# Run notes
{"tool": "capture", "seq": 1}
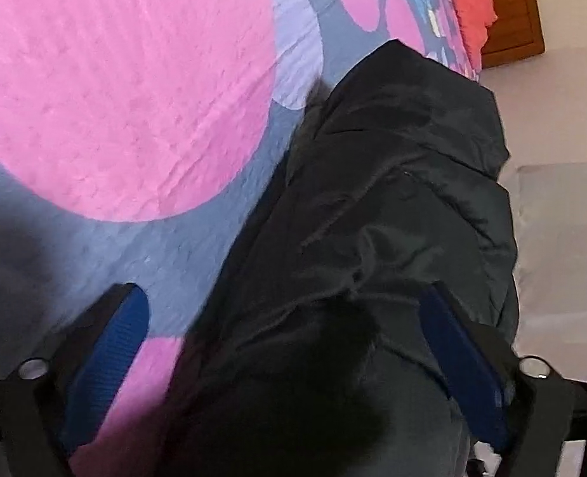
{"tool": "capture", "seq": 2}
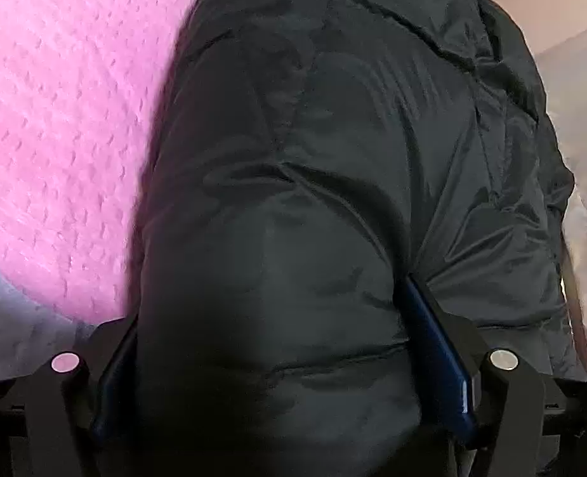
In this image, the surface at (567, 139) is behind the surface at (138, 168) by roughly sixty-six centimetres.
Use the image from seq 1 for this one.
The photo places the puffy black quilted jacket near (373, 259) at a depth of fifteen centimetres.
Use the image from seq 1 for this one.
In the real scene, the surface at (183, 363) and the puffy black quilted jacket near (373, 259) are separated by eight centimetres, point to point.
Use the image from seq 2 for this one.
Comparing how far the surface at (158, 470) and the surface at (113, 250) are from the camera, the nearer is the surface at (158, 470).
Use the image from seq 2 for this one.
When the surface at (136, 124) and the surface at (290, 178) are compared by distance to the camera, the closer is the surface at (290, 178).
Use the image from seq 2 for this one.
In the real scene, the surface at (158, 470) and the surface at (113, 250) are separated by seven centimetres, point to point.
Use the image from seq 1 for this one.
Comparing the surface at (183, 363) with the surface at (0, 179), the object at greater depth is the surface at (183, 363).
